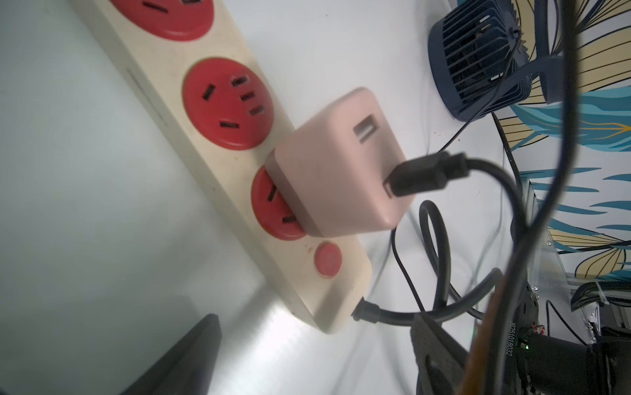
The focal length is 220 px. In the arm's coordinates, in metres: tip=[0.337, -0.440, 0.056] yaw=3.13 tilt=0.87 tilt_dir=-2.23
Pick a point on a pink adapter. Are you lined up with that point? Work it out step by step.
Pink adapter: at (341, 164)
Where the gripper would land if it went straight down: (296, 312)
Gap right in the picture ≈ -0.017 m (as if seen from straight overhead; perspective puts the point's pixel right of the landing spot)
Gap up in the picture ≈ 0.053 m
Picture right, in the arm's axes = (cos(yaw), sin(yaw)) = (cos(3.13), sin(3.13)) = (-1.000, 0.012)
Picture up, in the arm's axes = (-sin(yaw), cos(yaw)) = (-0.012, -1.000)
Move = gap right * picture right + gap up * picture up = -0.017 * (-1.000, 0.012) + 0.053 * (-0.012, -1.000) = (0.016, -0.053) m
Target = tip + move = (0.337, -0.440) + (0.016, -0.053) = (0.353, -0.493) m
Length of the move = sqrt(0.016^2 + (-0.053)^2) = 0.055 m
Lined up (within 0.02 m)? 0.055 >= 0.02, so no
